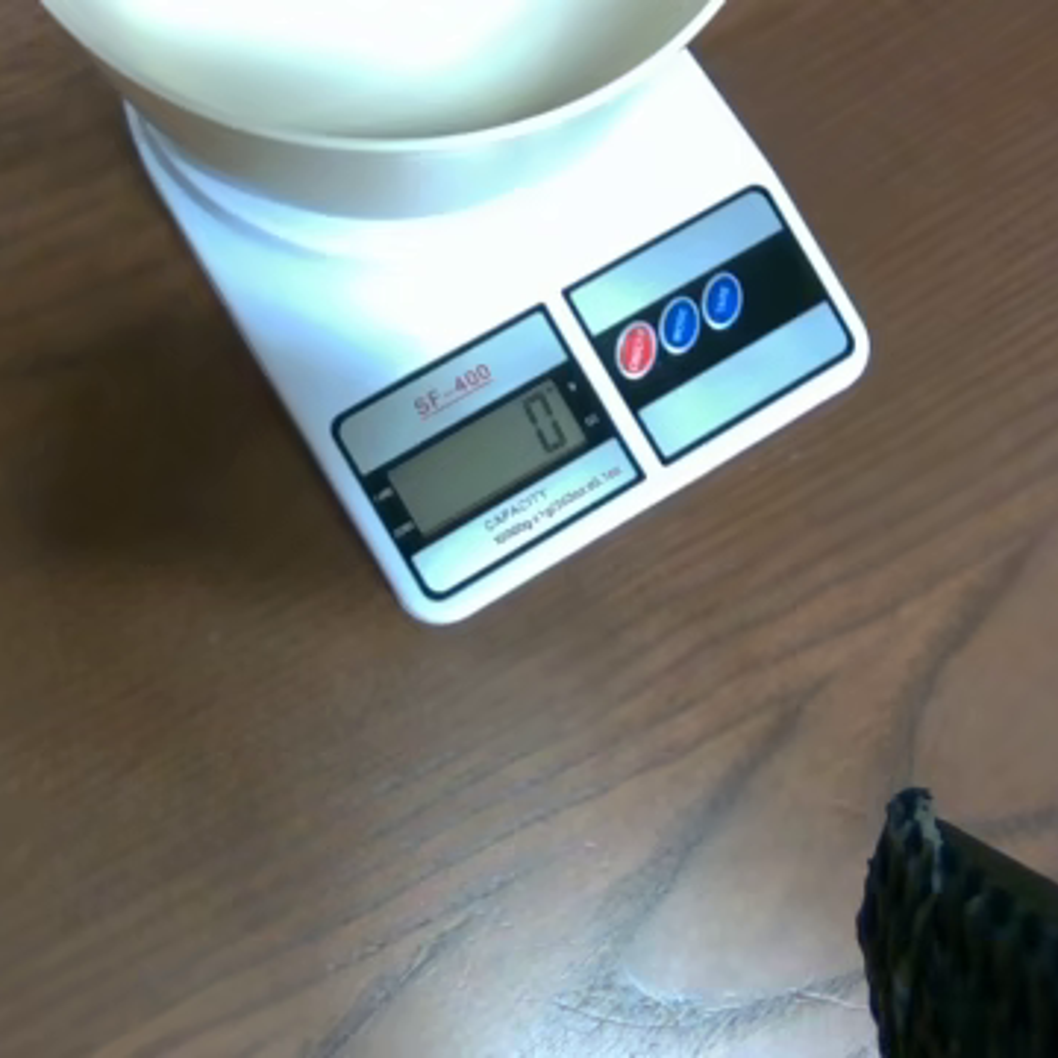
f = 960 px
Q1. The display: how wide? (in cm) Round it.
A1. 2cm

Q2. Estimate the camera's range to the white scale. (in cm) Round it.
A2. Roughly 26cm.

Q3. Could you tell me how long the display is in the real world? (in cm) Round it.
A3. 5cm end to end.

